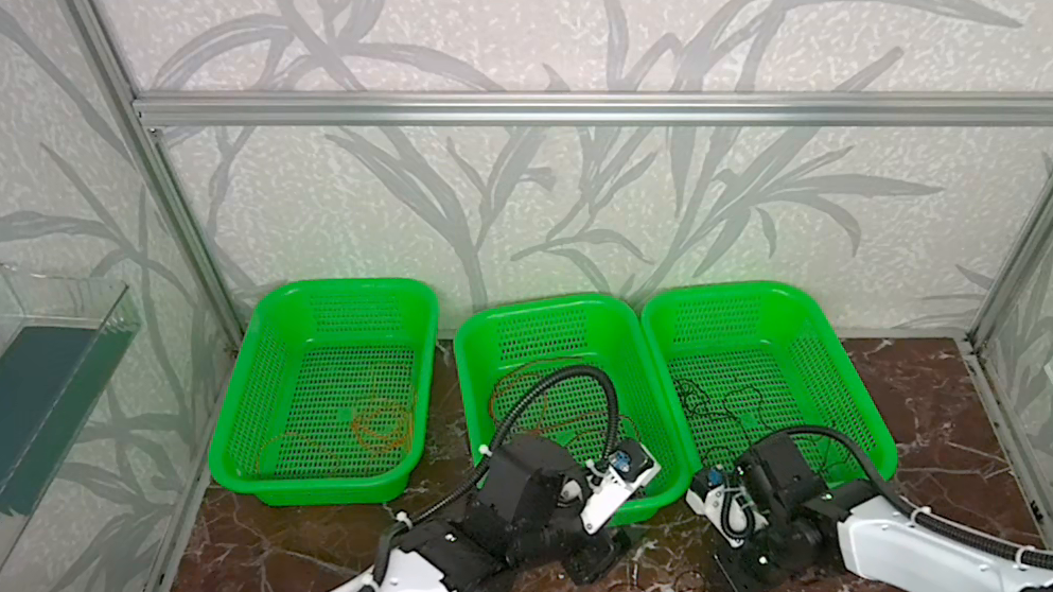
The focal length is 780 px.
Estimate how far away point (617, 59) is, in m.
0.944
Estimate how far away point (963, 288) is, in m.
1.220
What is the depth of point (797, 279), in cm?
120.9
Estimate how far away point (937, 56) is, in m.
0.943
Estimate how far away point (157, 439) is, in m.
1.061
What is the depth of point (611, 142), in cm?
103.1
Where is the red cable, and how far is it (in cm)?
(493, 398), 115.9 cm
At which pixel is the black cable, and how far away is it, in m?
(709, 400), 1.142 m
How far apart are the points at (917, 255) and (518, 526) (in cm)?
85.0
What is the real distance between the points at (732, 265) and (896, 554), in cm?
66.4
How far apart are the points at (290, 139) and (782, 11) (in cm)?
63.0
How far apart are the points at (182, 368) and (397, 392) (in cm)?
30.7
